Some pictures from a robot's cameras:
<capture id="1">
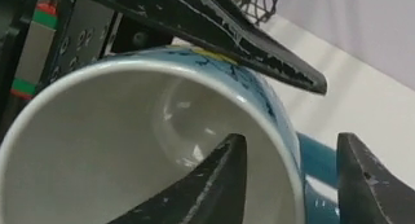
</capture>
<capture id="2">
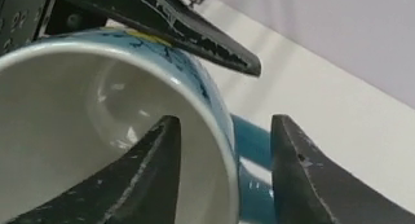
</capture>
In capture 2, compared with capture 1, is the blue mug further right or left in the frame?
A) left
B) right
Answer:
A
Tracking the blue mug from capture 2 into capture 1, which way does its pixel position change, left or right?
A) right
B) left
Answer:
A
